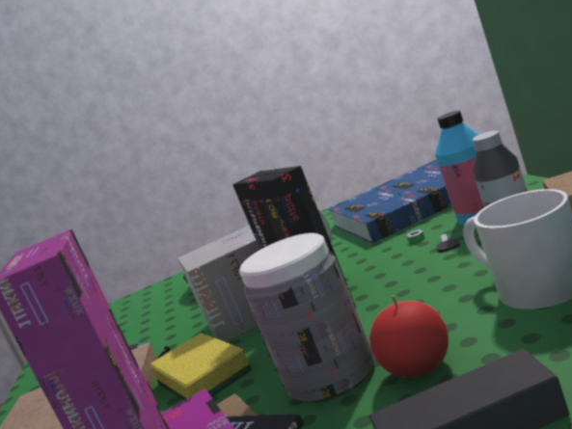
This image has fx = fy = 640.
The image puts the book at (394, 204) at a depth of 90.5 cm.
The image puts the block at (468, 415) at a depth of 39.5 cm.
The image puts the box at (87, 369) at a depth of 36.7 cm.
